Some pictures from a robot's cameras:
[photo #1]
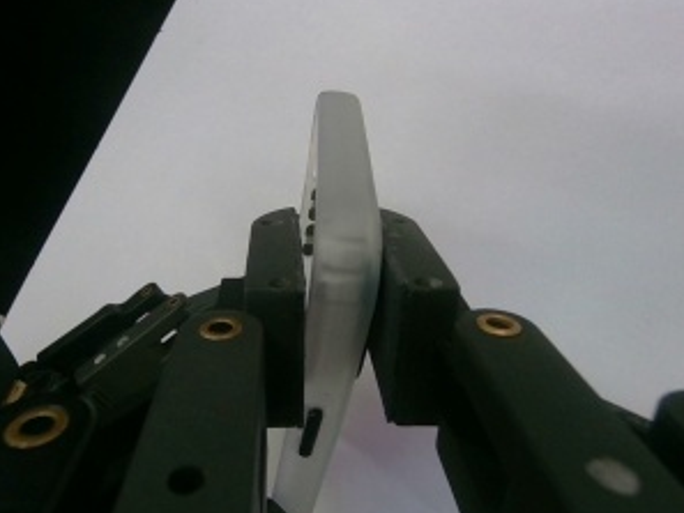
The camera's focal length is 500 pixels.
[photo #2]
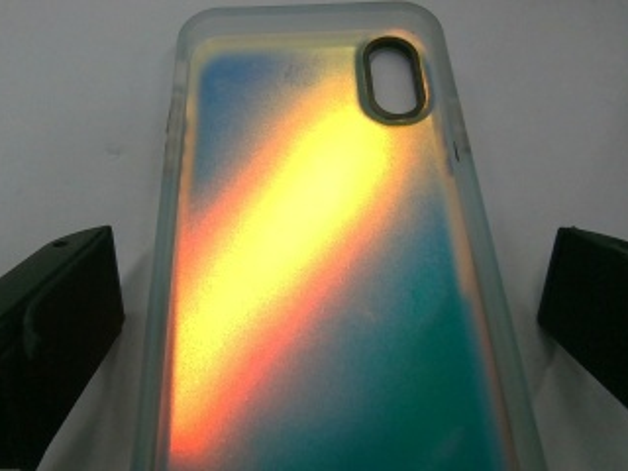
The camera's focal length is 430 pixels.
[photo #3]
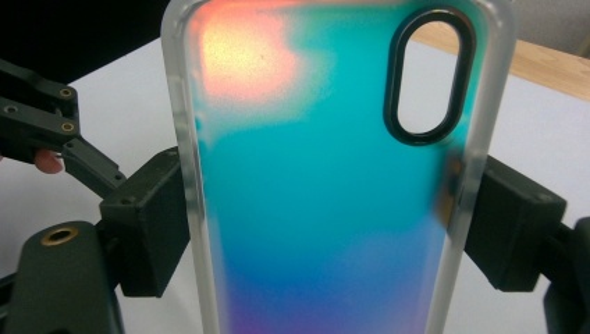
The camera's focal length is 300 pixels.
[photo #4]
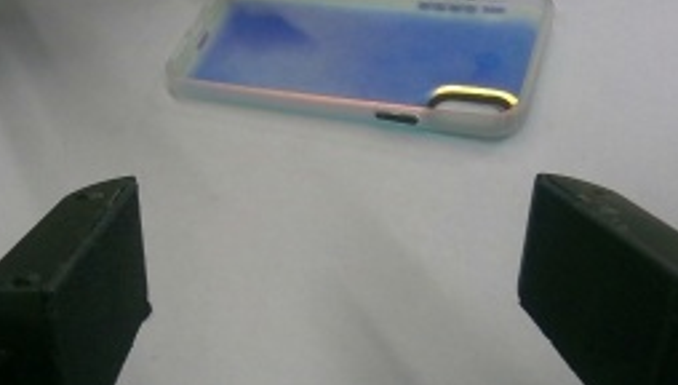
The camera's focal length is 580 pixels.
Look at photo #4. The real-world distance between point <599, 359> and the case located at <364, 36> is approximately 7.4 inches.
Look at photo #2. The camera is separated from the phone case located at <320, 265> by 4.0 inches.
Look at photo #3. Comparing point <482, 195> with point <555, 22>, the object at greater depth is point <555, 22>.
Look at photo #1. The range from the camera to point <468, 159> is 9.8 inches.
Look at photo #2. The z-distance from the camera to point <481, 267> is 4.1 inches.
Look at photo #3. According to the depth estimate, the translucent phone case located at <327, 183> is 2.9 inches from the camera.
